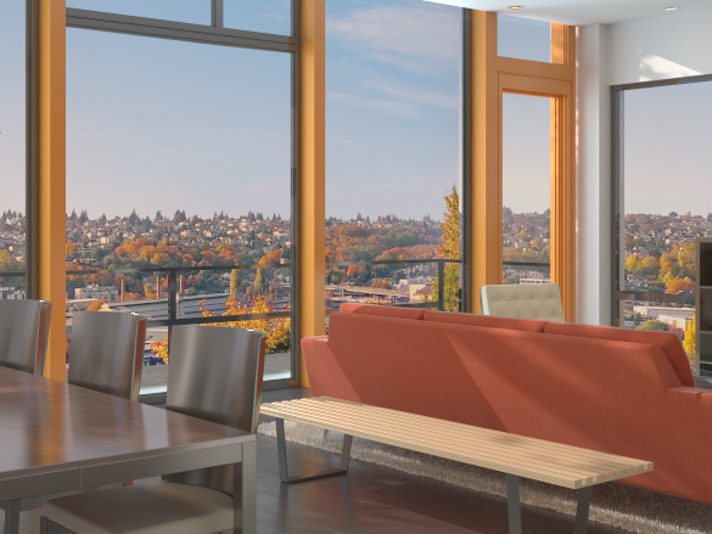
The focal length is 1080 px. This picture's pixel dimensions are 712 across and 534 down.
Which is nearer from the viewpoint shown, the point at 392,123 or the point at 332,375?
the point at 332,375

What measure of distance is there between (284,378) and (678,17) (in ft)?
15.8

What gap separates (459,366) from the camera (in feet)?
17.3

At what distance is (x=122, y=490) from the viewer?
10.8 feet

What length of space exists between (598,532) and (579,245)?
6079 millimetres

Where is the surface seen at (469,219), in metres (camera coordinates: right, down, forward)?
(1.00, -0.43, 9.72)

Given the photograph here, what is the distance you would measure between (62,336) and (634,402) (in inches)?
152

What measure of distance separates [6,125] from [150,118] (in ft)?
3.57

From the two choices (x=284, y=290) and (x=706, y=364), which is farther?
(x=284, y=290)

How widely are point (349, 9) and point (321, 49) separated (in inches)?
25.1

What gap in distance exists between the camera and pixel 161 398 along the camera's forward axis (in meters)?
7.65

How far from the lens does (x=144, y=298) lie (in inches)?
298

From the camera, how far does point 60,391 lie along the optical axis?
3715 millimetres

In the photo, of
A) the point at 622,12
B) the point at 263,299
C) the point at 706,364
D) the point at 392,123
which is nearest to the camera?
the point at 706,364

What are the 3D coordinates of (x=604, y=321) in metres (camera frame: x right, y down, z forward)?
(2.33, 0.51, 10.42)

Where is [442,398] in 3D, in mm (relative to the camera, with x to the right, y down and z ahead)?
(423, 649, 5433)

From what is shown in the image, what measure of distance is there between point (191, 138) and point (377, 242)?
2007mm

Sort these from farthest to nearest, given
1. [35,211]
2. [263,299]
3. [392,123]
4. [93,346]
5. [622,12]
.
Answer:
[622,12], [392,123], [263,299], [35,211], [93,346]

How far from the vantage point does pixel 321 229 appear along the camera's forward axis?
27.5ft

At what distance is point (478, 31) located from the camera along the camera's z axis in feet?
31.5

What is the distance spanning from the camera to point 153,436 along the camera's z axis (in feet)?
9.75

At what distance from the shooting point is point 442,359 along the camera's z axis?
536 cm

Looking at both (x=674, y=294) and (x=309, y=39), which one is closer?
(x=309, y=39)
